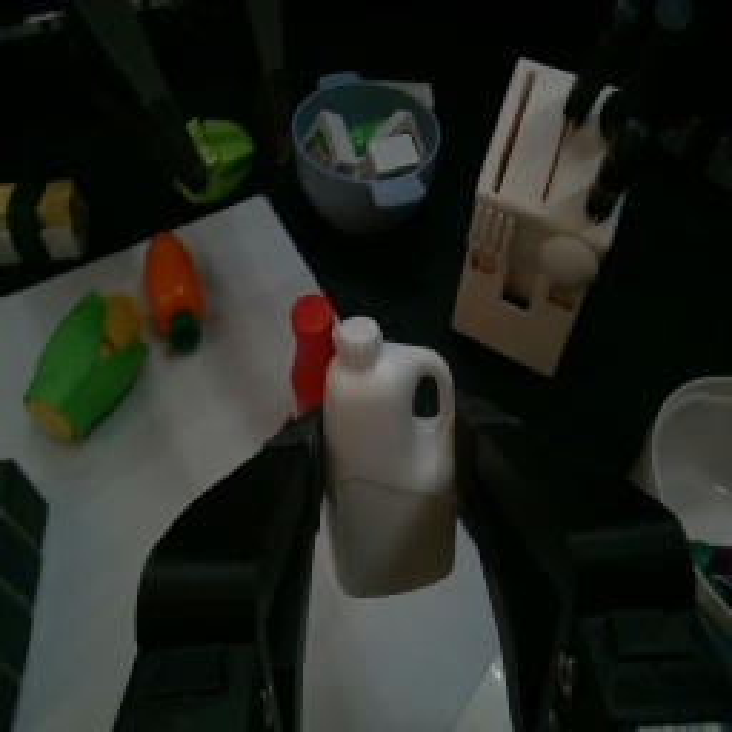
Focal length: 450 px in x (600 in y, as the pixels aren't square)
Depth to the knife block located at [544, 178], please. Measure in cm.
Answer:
Around 23.1 cm
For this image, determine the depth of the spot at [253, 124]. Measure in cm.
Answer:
Around 46.8 cm
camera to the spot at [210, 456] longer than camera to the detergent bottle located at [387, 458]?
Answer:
Yes
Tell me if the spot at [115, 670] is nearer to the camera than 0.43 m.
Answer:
Yes
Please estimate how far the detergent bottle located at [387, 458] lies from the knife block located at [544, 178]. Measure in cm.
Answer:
Around 16.6 cm
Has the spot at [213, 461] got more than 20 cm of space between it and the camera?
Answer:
Yes
